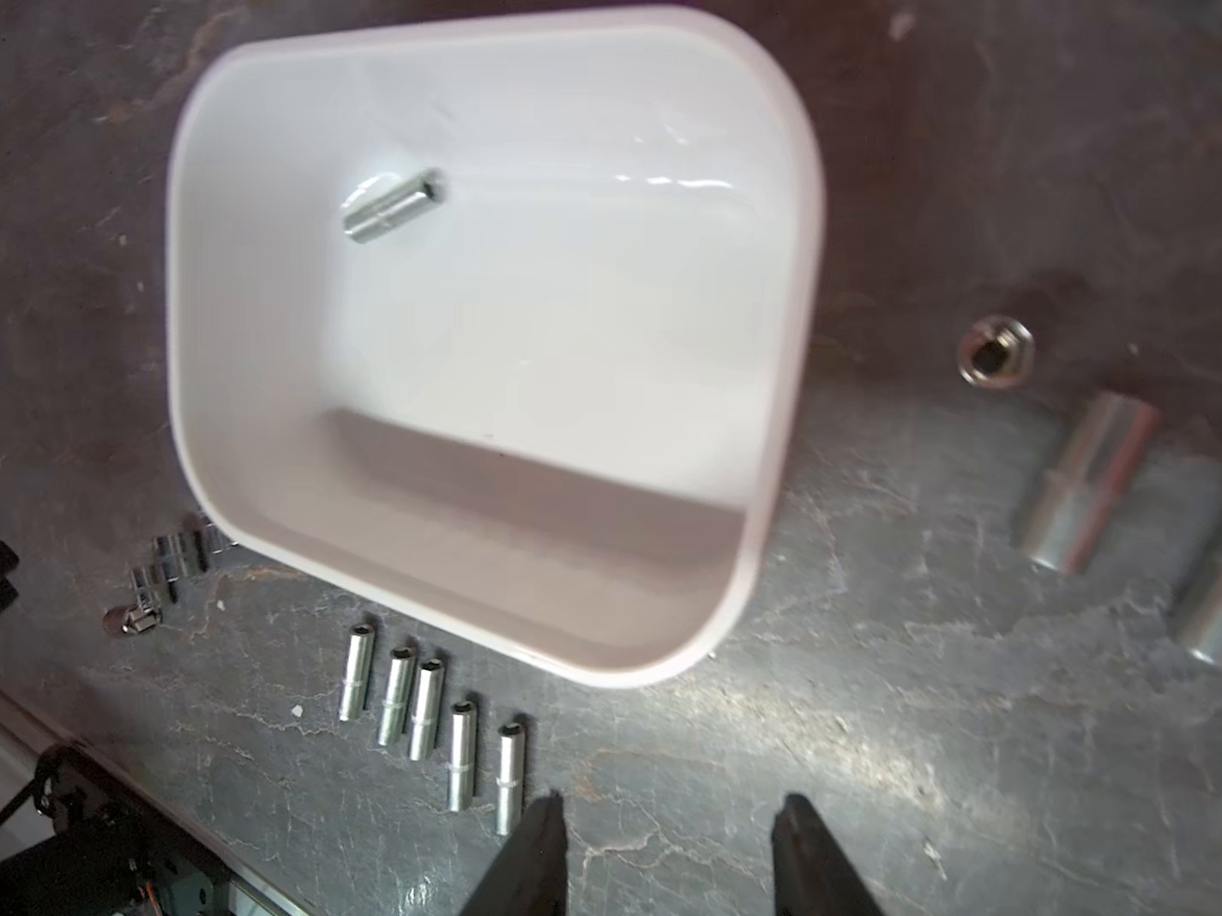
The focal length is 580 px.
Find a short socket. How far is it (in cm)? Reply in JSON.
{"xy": [462, 716], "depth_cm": 26.6}
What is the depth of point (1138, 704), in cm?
17.0
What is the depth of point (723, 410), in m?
0.206
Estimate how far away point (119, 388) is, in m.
0.365
